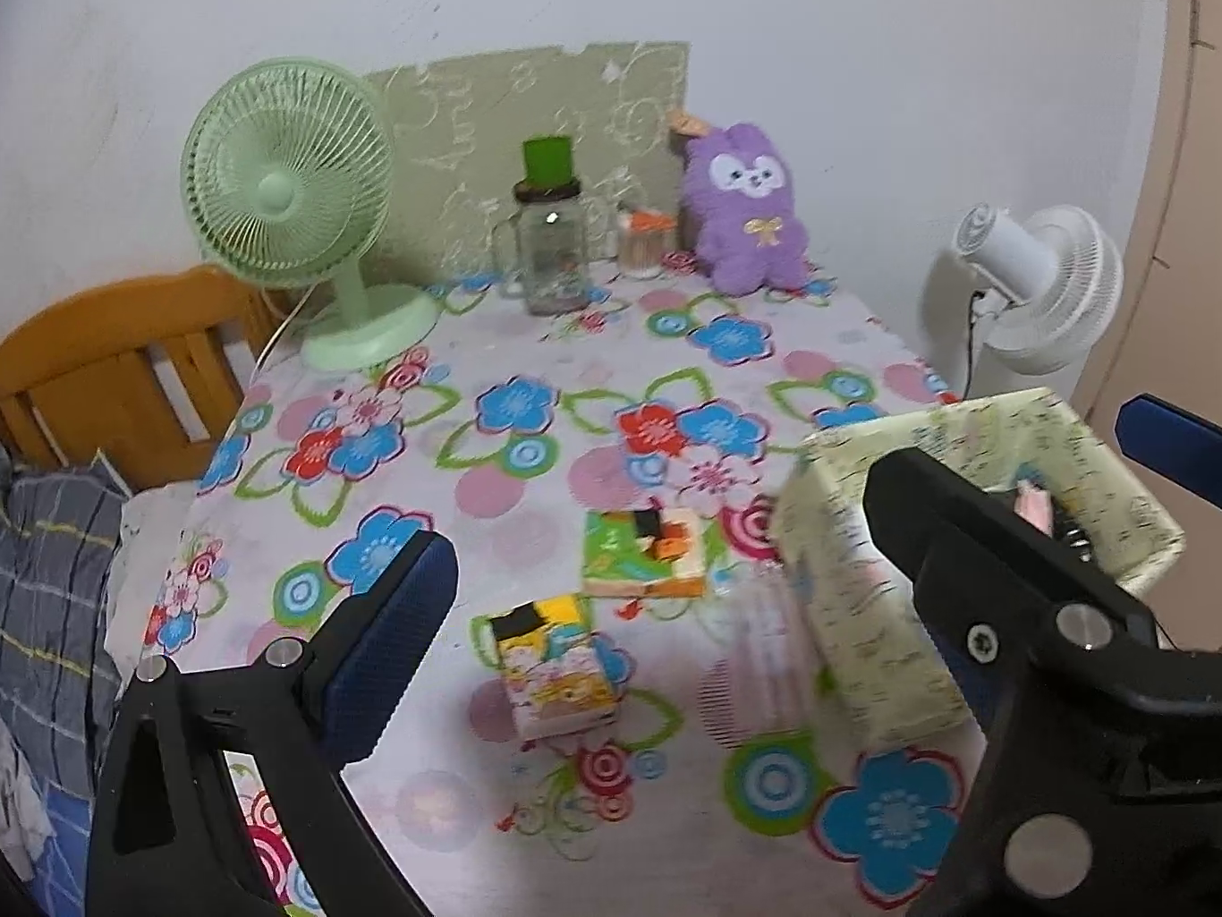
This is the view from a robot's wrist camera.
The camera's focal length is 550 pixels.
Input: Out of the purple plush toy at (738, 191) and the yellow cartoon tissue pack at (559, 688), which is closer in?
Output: yellow cartoon tissue pack
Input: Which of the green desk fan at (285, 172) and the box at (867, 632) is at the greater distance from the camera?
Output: green desk fan
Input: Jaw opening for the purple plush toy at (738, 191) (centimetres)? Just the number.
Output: 11.8
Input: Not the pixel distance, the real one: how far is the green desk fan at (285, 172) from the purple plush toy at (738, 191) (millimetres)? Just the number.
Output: 477
